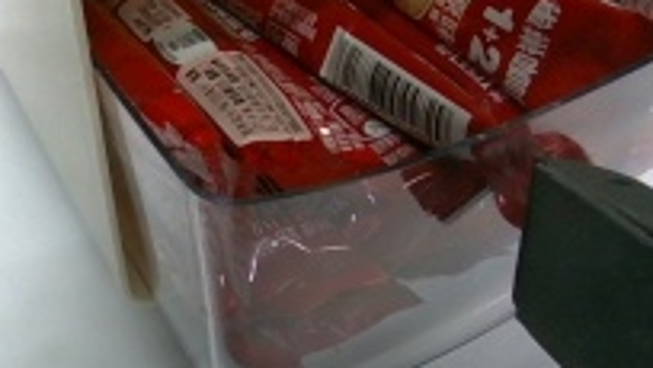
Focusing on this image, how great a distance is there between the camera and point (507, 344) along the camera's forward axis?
6.65 inches

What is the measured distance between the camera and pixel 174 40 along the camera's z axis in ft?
0.41

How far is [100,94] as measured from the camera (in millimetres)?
105

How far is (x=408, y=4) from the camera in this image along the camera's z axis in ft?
0.52

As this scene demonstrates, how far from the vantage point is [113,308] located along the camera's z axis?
0.539ft

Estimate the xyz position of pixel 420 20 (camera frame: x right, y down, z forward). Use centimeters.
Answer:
(2.0, -3.5, 15.5)

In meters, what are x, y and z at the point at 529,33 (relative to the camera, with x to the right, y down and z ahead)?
(0.038, -0.030, 0.144)

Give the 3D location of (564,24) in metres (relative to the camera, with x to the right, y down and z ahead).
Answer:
(0.044, -0.030, 0.140)

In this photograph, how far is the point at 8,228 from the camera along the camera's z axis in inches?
7.00

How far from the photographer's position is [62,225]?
0.18 metres

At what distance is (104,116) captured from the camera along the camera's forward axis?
0.11 m

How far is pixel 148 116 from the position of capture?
10.6 cm
